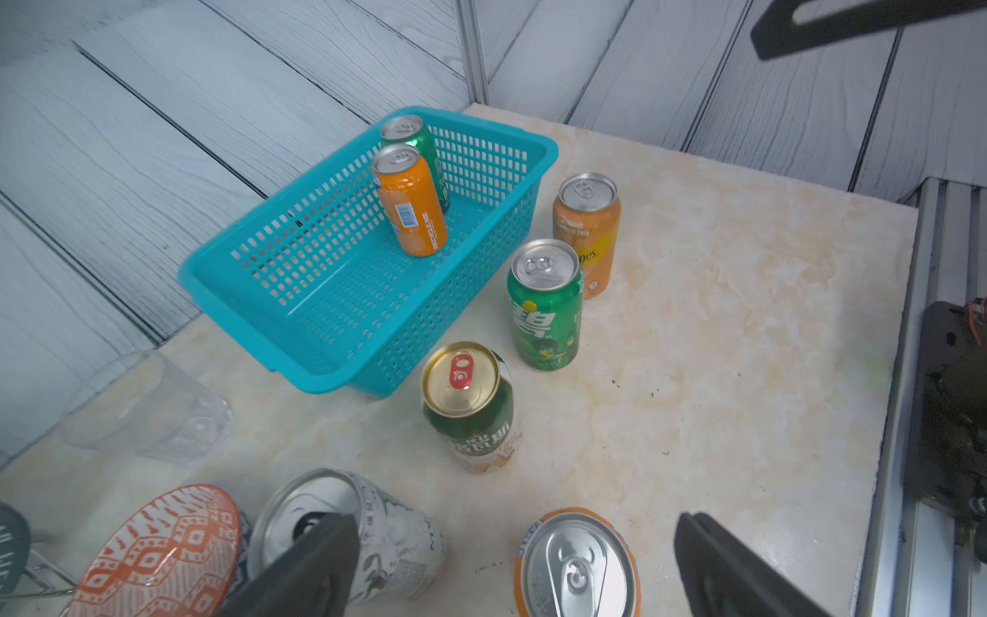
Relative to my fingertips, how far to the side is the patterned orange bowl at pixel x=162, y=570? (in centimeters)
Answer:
Left: 26.8 cm.
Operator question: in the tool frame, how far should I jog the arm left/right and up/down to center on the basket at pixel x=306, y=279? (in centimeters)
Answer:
Left: 24.9 cm, down: 5.8 cm.
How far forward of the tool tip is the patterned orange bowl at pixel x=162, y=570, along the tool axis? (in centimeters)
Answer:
9.7 cm.
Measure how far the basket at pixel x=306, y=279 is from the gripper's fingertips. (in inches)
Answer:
17.0 in.
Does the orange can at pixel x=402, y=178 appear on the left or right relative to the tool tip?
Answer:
Left.
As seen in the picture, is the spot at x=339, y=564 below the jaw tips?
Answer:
Yes.
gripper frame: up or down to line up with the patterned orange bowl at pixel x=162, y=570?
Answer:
Down.
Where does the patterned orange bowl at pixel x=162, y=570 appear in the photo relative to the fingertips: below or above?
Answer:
Below.
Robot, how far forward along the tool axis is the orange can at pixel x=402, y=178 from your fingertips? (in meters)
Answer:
0.331 m.
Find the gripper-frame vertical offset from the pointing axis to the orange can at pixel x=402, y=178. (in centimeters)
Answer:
Up: 5.4 cm.
